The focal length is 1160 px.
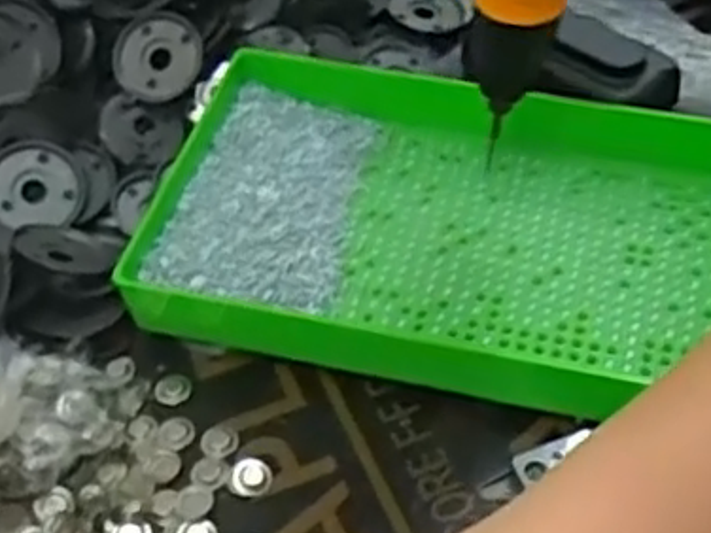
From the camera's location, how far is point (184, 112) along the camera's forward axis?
1.840 feet

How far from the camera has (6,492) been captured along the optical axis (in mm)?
421

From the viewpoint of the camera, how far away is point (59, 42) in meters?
0.542

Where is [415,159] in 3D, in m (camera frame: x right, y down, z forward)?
(0.027, -0.049, 0.531)

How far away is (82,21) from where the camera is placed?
570 mm

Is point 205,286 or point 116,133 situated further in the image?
point 116,133

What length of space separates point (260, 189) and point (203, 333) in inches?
3.00

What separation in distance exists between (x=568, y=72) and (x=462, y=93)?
0.066 meters

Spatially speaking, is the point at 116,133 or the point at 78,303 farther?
the point at 116,133

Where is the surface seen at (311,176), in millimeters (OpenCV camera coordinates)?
(-19, -39, 514)

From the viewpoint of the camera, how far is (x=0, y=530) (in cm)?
41.9

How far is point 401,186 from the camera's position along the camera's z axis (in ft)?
1.703

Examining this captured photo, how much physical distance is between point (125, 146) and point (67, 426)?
6.40 inches

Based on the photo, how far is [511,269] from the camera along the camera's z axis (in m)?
0.482

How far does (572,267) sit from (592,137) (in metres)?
0.067

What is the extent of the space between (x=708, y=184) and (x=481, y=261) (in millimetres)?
112

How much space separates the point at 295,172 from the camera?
51.4cm

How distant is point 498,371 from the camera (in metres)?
0.421

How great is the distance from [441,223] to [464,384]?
0.297ft

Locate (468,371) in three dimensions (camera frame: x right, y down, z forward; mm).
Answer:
(42, 39, 430)
